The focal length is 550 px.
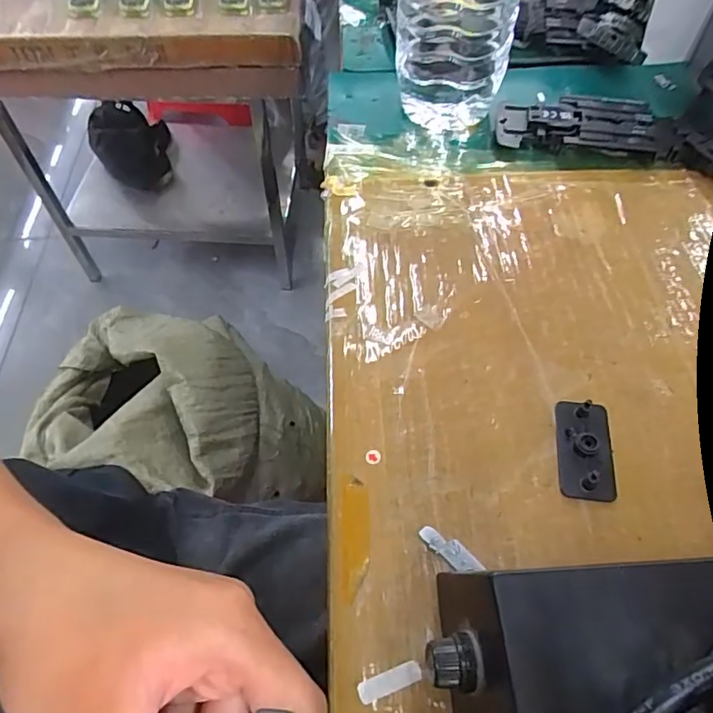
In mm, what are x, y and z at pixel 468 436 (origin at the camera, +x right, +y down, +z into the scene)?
(45, 32, 221)

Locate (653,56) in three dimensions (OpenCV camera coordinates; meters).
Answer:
(0.196, -0.198, 0.360)

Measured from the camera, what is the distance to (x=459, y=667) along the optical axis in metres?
0.147

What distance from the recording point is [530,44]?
381 mm

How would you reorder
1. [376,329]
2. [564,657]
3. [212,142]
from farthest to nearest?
[212,142], [376,329], [564,657]

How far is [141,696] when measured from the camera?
0.490ft

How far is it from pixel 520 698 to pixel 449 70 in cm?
31.0

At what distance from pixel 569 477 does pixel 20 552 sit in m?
0.190

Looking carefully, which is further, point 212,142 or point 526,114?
point 212,142

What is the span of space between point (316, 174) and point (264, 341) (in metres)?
0.527

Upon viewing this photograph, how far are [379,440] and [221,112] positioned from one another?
1.358m

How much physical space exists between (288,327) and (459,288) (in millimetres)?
1004

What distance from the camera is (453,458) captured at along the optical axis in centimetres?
21.6

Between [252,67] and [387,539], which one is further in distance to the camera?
[252,67]

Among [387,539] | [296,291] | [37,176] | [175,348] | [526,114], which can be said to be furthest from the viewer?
[296,291]

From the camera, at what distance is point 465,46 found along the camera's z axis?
299 mm

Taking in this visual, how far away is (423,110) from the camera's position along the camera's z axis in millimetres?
344

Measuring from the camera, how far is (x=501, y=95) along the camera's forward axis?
0.344 metres

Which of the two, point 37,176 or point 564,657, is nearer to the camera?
point 564,657

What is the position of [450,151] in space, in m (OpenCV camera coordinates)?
(0.057, -0.124, 0.330)

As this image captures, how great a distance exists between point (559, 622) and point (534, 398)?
0.109m

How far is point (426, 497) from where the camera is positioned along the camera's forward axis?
0.207 meters

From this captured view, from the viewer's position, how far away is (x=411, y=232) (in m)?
0.287
